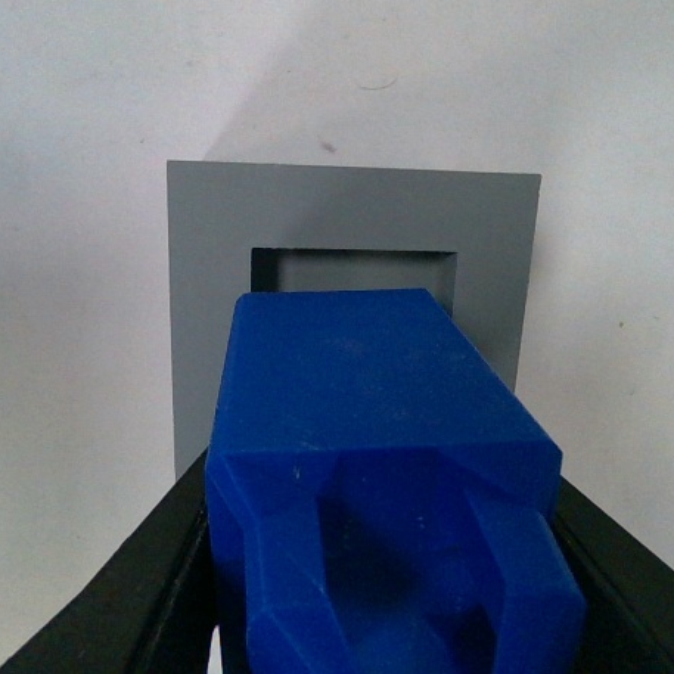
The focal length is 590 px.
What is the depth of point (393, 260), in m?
0.159
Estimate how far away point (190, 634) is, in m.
0.075
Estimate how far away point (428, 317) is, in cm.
11.3
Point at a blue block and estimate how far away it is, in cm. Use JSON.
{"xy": [382, 478], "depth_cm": 7.1}
